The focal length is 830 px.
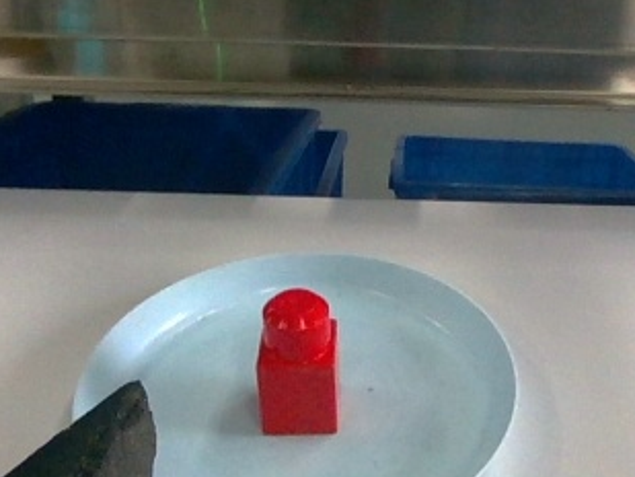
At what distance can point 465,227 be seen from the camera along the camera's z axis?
0.503m

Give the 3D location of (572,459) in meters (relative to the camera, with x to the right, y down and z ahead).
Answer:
(0.106, 0.092, 0.332)

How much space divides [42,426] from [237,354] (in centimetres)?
8.7

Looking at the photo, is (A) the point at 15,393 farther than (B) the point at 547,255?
No

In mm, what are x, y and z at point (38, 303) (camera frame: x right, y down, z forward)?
(-142, 33, 443)

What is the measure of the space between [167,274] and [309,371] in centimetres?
15.9

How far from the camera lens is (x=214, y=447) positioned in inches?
13.56

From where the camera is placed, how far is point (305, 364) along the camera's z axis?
32.9 cm

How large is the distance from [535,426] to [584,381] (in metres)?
0.041

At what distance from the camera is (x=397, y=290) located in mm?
421

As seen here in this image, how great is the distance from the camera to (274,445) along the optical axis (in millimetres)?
343

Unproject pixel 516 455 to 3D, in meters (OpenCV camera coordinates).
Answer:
(0.083, 0.091, 0.335)

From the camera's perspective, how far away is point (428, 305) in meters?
0.410

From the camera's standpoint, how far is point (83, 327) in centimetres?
42.2

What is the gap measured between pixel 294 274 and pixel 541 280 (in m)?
0.136

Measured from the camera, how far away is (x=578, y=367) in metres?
0.383

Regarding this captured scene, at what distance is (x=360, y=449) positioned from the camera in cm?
33.8

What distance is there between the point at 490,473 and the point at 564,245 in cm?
19.5

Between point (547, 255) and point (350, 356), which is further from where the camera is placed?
point (547, 255)

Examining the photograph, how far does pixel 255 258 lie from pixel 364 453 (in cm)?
13.2

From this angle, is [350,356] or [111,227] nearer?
[350,356]
